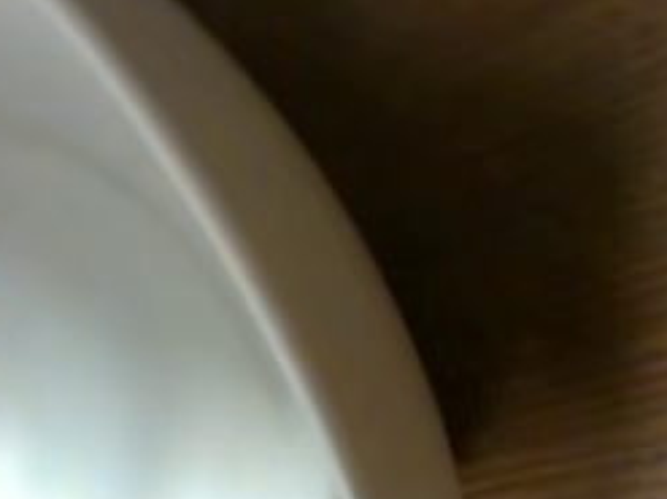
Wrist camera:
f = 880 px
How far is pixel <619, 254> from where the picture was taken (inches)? ~3.9in.
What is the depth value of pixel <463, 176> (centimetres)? ~10.8cm.
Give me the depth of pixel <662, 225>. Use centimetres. ~9.7cm.
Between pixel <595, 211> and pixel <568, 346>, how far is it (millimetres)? ~17mm.
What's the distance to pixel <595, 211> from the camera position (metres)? ~0.101m.
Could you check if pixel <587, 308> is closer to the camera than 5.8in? Yes.
